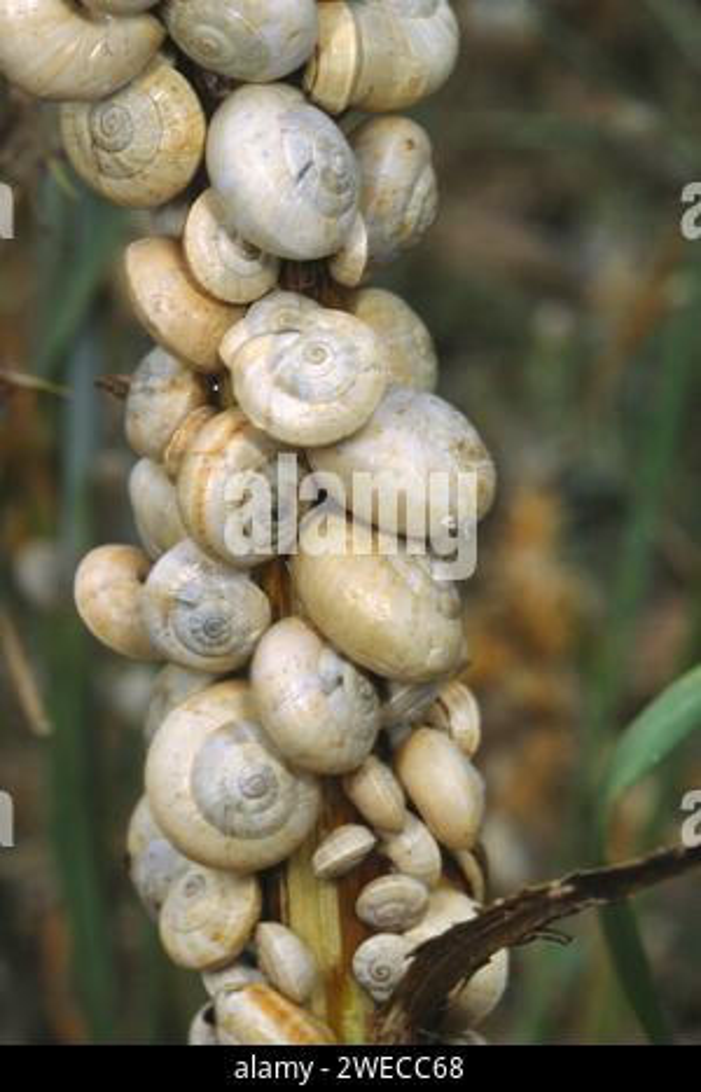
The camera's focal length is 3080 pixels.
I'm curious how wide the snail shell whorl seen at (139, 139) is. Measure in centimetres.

1.2 centimetres wide.

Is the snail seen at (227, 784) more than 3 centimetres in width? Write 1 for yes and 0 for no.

0

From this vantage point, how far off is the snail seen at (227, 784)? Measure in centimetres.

About 26.1 centimetres from the camera.

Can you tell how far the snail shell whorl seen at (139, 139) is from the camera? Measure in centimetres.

Somewhere near 25.7 centimetres.

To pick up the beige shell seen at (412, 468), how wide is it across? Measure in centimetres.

I'd say 1.2 centimetres.

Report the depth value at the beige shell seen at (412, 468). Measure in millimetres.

It's about 258 millimetres away.

